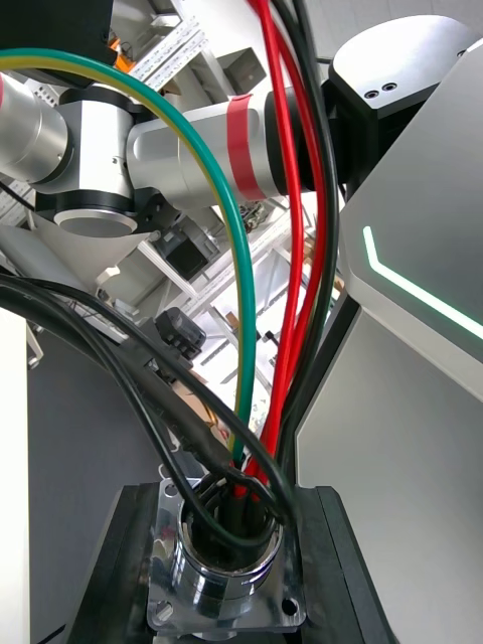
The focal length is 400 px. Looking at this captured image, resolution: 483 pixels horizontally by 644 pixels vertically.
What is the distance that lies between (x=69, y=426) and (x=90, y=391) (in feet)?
1.368

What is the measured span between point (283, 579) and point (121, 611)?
0.037m

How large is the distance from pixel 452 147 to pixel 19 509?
0.581 m

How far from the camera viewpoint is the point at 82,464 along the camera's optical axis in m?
1.767

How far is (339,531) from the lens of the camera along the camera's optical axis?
0.099 meters

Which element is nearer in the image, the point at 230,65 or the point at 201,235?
the point at 230,65

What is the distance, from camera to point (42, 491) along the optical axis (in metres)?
1.467

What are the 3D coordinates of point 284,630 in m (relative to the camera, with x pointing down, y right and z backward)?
(0.066, 0.010, -0.083)

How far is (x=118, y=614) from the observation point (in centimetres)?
8.0

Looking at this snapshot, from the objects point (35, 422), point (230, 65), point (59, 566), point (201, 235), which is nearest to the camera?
point (59, 566)

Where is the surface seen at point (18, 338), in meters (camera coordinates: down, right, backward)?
(0.035, -0.425, -0.759)

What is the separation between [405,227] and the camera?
0.559ft

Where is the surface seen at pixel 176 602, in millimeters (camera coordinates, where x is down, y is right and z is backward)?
(63, -14, -87)

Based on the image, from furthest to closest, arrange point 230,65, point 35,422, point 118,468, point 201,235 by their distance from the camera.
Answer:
point 201,235, point 230,65, point 118,468, point 35,422

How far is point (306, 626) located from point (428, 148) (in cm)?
18.1

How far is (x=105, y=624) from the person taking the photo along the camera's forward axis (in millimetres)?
78

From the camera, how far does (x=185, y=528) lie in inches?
3.75

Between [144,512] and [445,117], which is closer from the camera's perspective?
[144,512]

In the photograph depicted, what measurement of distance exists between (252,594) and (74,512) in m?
1.712

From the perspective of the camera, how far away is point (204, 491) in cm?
10.0

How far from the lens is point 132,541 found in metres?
0.095

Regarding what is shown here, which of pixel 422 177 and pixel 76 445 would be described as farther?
pixel 76 445
